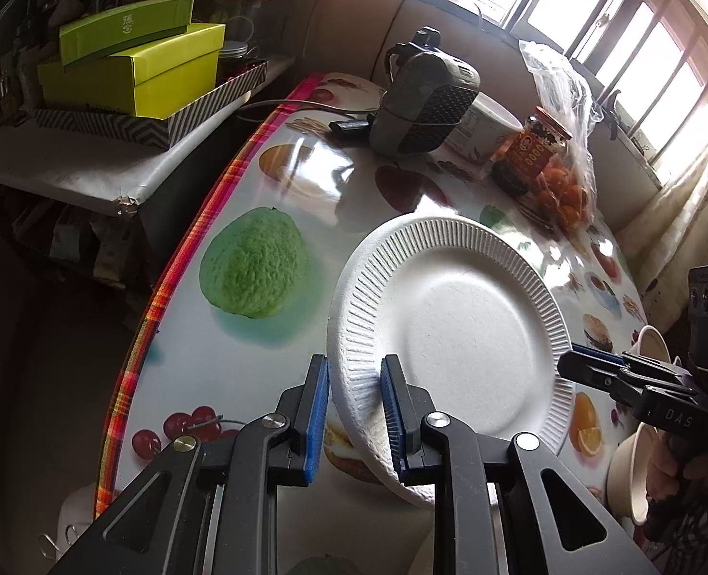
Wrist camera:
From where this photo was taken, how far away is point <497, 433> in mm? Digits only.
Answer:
134
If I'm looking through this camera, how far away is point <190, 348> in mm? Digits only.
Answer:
151
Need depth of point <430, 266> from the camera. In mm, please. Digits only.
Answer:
164
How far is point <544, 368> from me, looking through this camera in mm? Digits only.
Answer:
160
